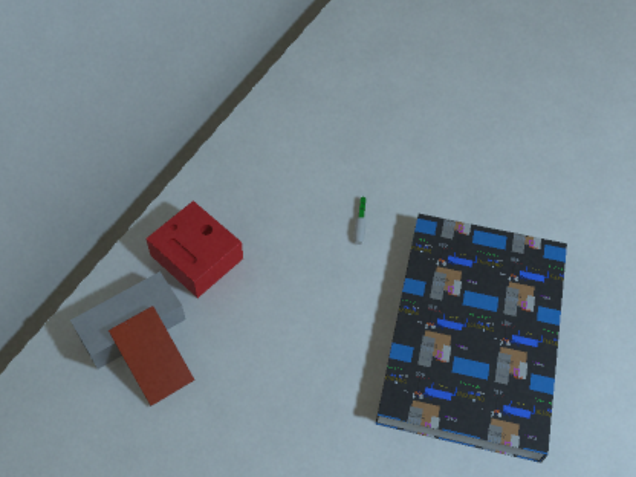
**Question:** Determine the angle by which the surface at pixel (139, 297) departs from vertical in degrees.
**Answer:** 90

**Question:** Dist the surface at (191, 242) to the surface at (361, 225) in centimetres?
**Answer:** 18

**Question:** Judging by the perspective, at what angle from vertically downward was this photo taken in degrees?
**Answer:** 31

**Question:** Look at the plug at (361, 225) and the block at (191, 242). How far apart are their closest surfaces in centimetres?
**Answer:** 12

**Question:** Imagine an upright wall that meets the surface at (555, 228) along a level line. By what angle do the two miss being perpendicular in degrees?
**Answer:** 0

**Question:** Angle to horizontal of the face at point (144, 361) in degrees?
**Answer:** 27

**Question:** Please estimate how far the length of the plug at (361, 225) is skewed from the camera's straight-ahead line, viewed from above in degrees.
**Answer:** 4

